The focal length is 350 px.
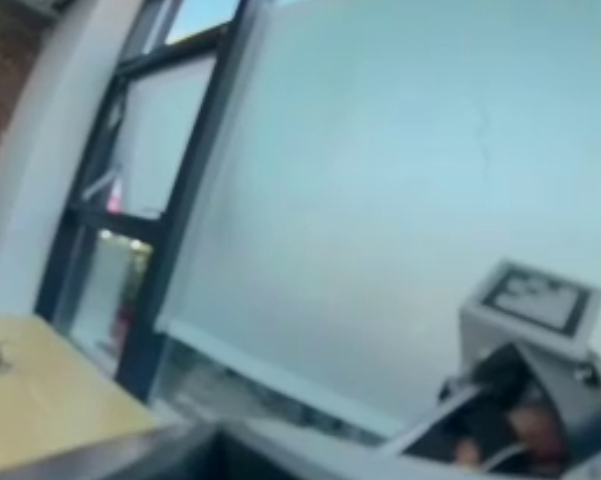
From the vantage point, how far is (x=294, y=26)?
4.019 feet

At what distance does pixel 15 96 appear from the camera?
210.8 cm

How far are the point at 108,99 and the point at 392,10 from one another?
1.53m

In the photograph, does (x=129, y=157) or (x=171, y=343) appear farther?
(x=129, y=157)

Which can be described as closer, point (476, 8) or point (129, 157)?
point (476, 8)

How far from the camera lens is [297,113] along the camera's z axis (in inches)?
44.37

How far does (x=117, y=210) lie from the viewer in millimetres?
1588

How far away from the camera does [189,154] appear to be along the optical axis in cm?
116.5

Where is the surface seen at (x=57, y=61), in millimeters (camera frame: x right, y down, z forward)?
(-1433, -1133, 1683)

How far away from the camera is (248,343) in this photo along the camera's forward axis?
1.01m

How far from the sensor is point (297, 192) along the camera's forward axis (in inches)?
41.57

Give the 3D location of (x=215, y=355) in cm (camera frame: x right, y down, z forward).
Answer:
(-26.0, 36.9, 105.7)

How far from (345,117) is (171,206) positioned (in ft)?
2.09

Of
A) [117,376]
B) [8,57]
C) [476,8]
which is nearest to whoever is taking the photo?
[476,8]

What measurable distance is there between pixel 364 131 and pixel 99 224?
1.26 meters

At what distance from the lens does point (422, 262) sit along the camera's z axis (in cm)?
84.9

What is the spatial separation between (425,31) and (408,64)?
122mm

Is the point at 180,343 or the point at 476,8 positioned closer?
the point at 476,8

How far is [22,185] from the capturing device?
140.4cm

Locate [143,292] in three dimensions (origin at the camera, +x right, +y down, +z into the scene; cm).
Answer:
(-52.8, 18.1, 109.9)

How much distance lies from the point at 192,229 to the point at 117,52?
1370 mm

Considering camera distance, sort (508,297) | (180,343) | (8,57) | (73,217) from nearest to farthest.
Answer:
(508,297) < (180,343) < (73,217) < (8,57)

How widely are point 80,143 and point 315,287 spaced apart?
1555 millimetres
